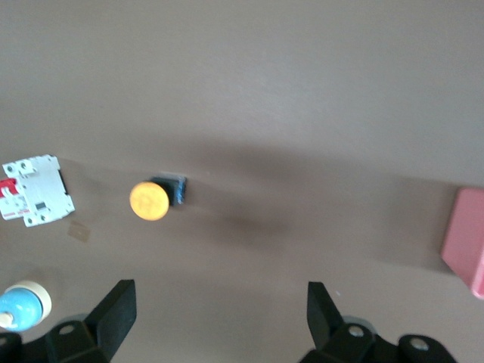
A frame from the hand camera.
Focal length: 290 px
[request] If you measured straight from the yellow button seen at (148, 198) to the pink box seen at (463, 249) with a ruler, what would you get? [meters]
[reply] About 0.340 m, straight-line.
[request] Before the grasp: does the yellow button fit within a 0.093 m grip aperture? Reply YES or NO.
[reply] YES
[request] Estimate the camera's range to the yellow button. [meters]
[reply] Close to 0.292 m.
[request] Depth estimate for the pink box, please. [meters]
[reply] Maybe 0.316 m.
